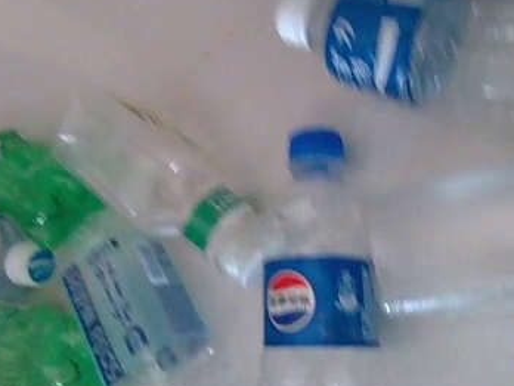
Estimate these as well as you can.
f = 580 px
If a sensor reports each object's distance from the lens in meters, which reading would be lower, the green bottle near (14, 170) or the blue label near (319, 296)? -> the blue label
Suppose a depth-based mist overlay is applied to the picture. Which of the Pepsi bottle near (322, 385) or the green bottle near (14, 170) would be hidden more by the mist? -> the green bottle
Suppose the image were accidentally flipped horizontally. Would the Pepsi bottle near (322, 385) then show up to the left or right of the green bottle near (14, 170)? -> left
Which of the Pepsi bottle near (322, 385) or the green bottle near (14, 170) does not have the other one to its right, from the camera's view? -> the Pepsi bottle
